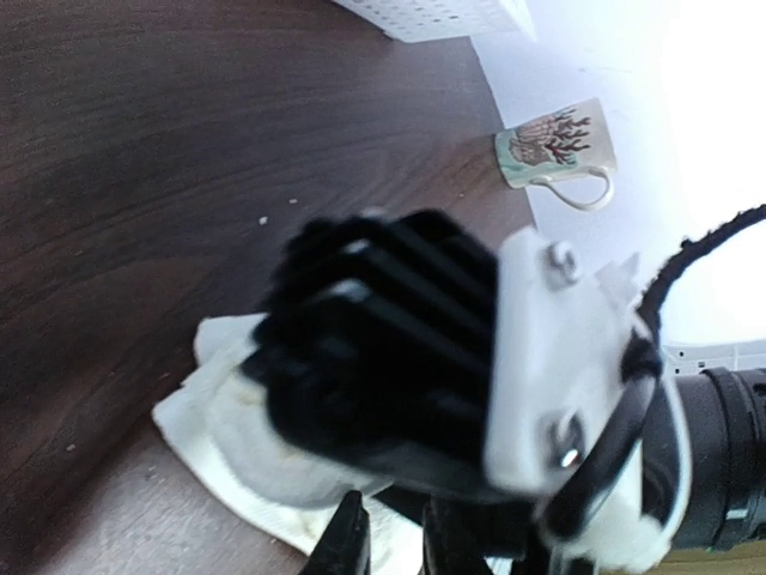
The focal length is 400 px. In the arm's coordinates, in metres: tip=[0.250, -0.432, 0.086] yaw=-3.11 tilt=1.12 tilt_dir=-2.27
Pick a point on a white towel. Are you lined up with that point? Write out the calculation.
White towel: at (285, 490)
Where the gripper would land if it went straight down: (232, 473)
Offset right in the image ≈ -0.018 m (measured parallel to the ground, though from here the point appears right of the landing spot)
Offset up in the image ≈ 0.004 m
Image right, in the arm's axes = (cos(yaw), sin(yaw)) = (cos(-3.11), sin(-3.11)) = (-1.000, -0.032)
Image up, in the arm's axes = (-sin(yaw), cos(yaw)) = (0.032, -1.000)
Move = offset right · image right + offset up · image up = -0.018 · (-1.000, -0.032) + 0.004 · (0.032, -1.000) = (0.018, -0.003) m
New position = tip + move = (0.250, -0.432) + (0.018, -0.003) = (0.268, -0.435) m
Length of the move = √(0.018² + (-0.003)²) = 0.018 m
Lined up (within 0.02 m)? 0.018 < 0.02, so yes
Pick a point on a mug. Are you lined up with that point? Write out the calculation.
Mug: at (565, 144)
Where the gripper would land if it went straight down: (232, 473)
Offset right in the image ≈ 0.291 m
Offset up in the image ≈ 0.309 m
Image right, in the arm's axes = (cos(yaw), sin(yaw)) = (cos(-3.11), sin(-3.11)) = (-1.000, -0.032)
Image up, in the arm's axes = (-sin(yaw), cos(yaw)) = (0.032, -1.000)
Move = offset right · image right + offset up · image up = 0.291 · (-1.000, -0.032) + 0.309 · (0.032, -1.000) = (-0.281, -0.318) m
New position = tip + move = (0.250, -0.432) + (-0.281, -0.318) = (-0.031, -0.750) m
Length of the move = √((-0.281)² + (-0.318)²) = 0.424 m
Lined up (within 0.02 m)? 0.424 ≥ 0.02, so no
